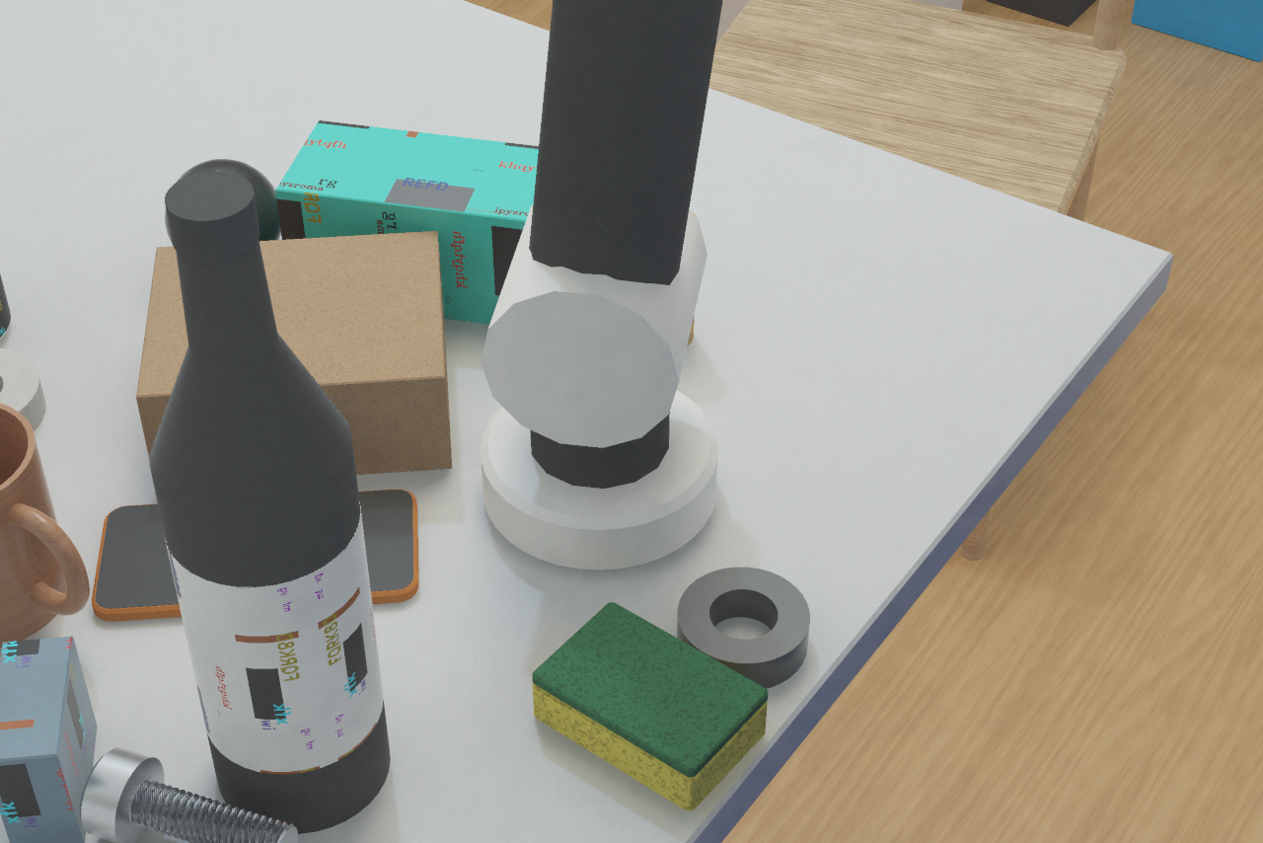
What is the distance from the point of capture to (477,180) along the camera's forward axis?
1.073 m

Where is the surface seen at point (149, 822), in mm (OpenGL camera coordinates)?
(-201, -167, -812)

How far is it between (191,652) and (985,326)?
1.680ft

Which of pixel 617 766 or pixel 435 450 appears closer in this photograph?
pixel 617 766

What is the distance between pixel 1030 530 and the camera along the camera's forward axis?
2267 mm

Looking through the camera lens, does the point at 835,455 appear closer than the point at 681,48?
No

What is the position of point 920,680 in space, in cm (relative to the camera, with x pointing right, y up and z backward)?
(31.0, -27.8, -209.1)

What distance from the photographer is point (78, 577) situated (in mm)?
871

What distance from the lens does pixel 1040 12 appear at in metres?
3.168

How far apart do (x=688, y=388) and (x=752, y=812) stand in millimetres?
995

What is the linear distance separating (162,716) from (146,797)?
0.239 ft

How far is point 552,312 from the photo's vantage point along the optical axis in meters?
0.858

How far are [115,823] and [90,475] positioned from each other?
0.250 m

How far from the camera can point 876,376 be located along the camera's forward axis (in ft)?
3.489

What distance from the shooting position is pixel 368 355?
977mm

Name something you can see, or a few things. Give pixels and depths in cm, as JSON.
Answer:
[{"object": "bottle", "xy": [264, 536], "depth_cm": 71.6}, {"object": "mug", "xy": [32, 540], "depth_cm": 89.1}]

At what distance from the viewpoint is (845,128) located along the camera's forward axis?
2070 millimetres

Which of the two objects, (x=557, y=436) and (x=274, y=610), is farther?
(x=557, y=436)
